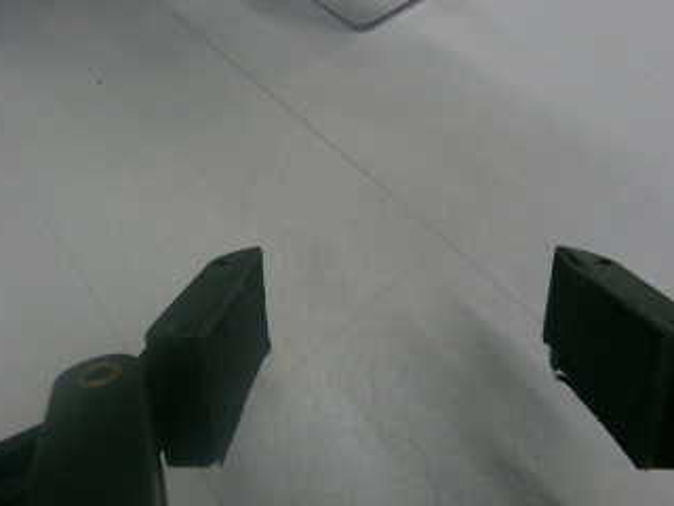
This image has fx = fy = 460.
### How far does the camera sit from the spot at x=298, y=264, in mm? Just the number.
144

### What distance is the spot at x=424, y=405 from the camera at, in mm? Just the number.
119

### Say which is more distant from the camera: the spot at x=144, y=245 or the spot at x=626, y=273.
spot at x=144, y=245

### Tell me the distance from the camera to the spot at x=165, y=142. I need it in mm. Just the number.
176

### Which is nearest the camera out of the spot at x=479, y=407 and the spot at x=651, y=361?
spot at x=651, y=361

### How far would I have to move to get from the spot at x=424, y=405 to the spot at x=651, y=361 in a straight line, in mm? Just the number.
64

